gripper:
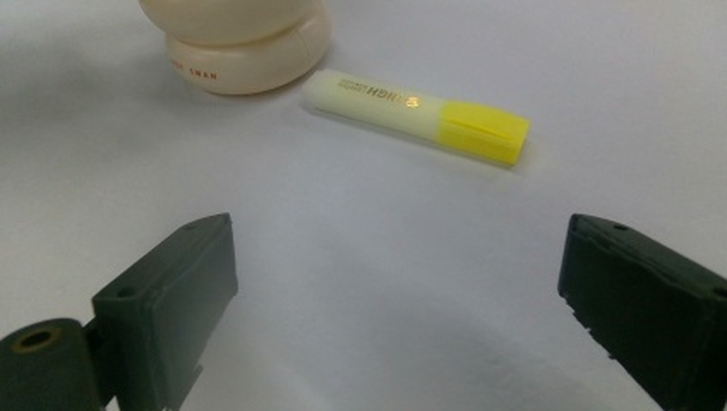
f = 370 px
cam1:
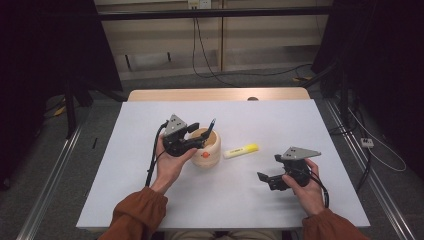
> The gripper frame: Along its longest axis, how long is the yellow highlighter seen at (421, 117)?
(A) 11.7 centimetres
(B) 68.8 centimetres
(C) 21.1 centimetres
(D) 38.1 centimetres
A
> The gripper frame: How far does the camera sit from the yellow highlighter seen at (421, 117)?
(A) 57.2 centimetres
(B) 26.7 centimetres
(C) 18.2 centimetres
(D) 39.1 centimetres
C
